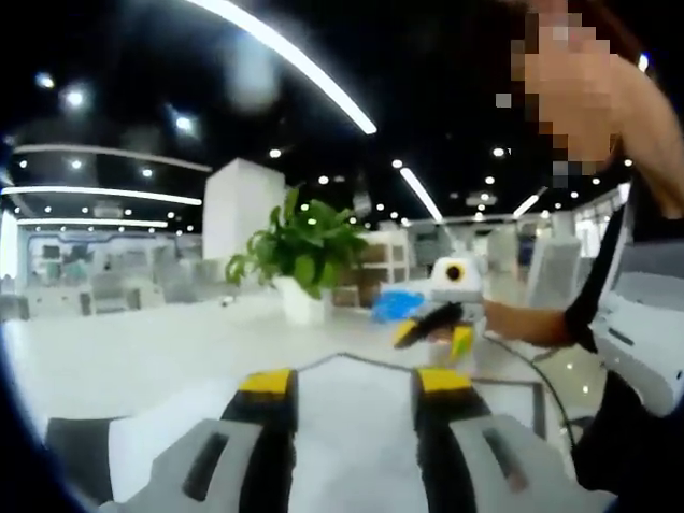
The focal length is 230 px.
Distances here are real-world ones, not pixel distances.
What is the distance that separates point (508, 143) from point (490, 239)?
8.696ft

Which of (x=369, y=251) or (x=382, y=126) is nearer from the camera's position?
(x=369, y=251)

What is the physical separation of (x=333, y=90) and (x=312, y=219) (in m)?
1.761

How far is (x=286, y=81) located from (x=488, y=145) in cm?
285.4

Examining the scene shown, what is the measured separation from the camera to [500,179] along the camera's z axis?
3.273 m

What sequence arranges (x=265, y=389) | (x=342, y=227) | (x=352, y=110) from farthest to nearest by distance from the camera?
(x=352, y=110)
(x=342, y=227)
(x=265, y=389)

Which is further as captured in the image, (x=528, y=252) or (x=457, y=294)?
(x=528, y=252)

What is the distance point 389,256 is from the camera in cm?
64.8

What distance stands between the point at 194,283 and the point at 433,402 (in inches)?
80.55

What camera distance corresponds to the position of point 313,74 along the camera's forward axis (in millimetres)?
1409

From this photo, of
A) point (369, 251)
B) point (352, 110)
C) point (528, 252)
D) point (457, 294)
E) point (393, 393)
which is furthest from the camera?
point (528, 252)

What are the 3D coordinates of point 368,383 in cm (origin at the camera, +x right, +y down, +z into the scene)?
(3.3, 16.8, 26.2)

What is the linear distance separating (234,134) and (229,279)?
2.891 meters

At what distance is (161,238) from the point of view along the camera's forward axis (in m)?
3.898

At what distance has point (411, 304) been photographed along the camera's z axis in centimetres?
52.7

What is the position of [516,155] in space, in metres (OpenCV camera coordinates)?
(2.755, -1.631, 2.484)

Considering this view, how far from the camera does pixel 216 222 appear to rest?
279.3cm

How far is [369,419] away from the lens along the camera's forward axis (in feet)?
0.600

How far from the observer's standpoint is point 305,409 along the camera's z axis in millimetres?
206

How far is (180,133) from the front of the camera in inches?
82.65

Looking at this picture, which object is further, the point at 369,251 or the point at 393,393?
the point at 369,251

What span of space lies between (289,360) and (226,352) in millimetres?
135

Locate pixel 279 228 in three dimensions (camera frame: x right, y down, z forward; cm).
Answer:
(-15.9, -7.0, 54.8)
